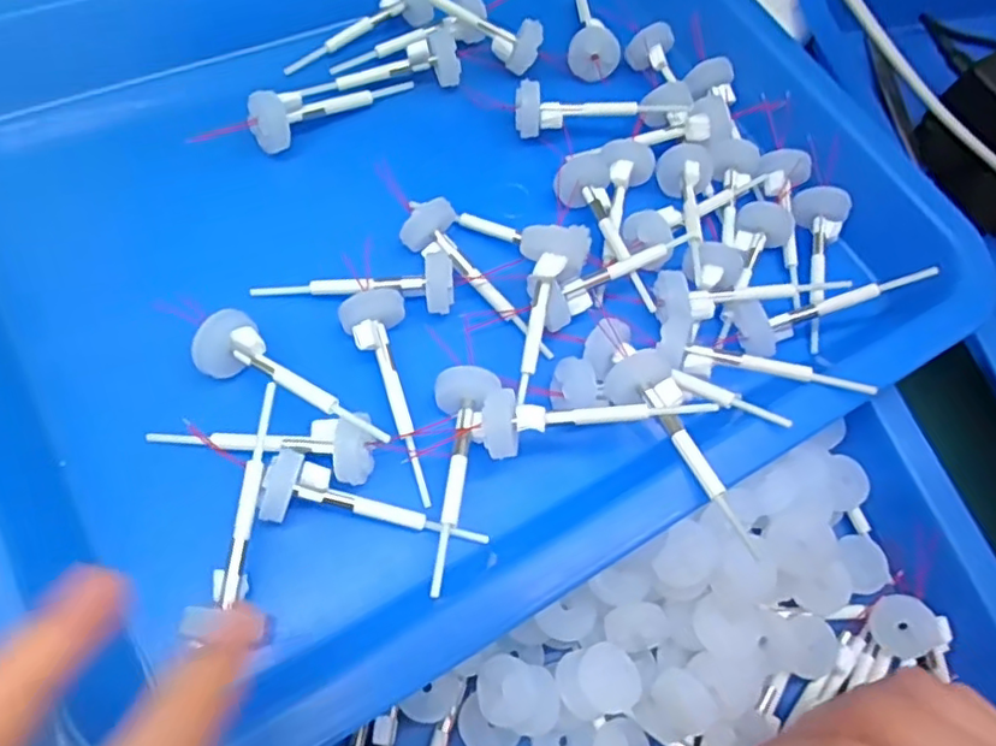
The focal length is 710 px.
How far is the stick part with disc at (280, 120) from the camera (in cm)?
26.6
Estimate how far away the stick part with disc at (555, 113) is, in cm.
27.5
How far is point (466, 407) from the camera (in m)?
0.198
